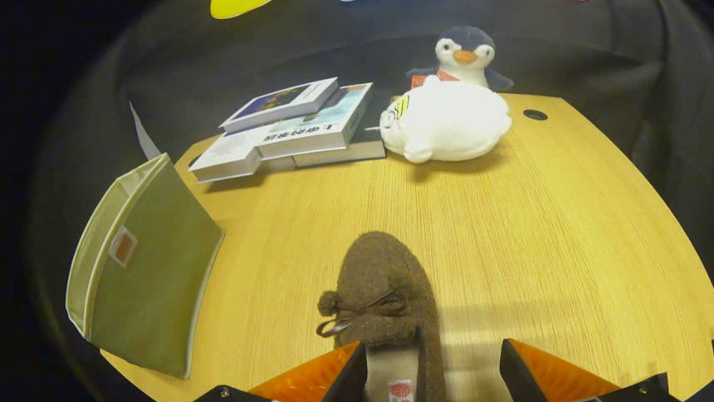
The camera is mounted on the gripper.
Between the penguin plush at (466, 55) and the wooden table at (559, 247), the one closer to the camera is the wooden table.
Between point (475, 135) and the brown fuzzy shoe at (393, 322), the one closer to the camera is the brown fuzzy shoe at (393, 322).
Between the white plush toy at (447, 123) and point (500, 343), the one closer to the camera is point (500, 343).
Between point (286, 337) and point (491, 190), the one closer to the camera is point (286, 337).
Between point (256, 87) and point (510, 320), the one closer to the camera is point (510, 320).
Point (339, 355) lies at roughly 0.123 m from the camera.
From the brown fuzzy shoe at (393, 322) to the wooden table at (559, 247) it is 0.209 m.
